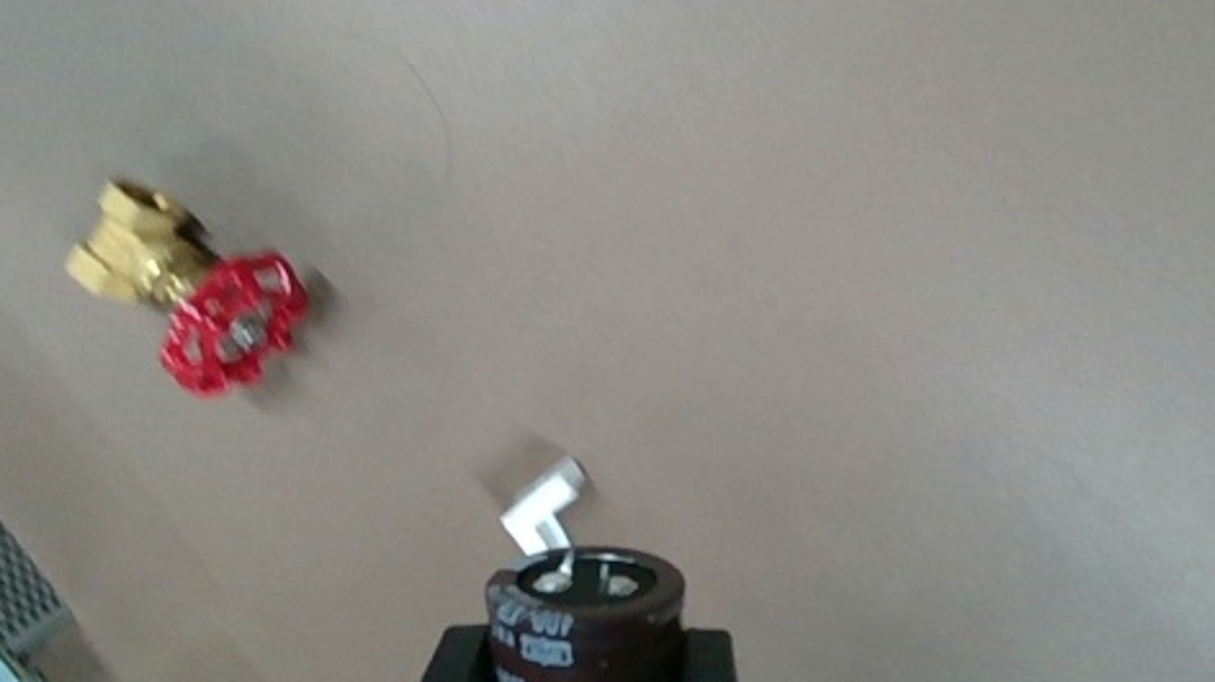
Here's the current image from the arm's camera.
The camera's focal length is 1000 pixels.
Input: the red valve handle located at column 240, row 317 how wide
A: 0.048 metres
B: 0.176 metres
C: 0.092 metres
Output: A
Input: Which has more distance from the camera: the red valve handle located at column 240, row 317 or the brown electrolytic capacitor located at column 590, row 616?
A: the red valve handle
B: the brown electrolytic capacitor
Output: A
